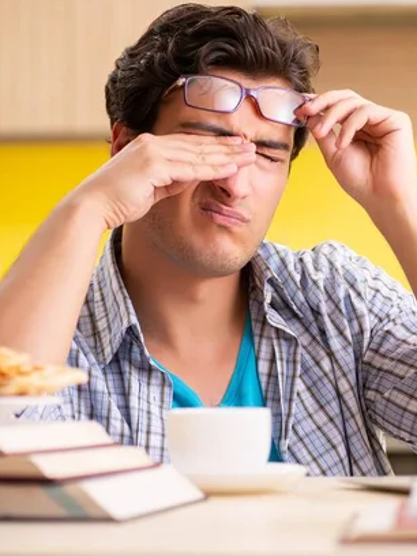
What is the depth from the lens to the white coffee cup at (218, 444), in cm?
134.9
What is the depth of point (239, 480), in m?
1.322
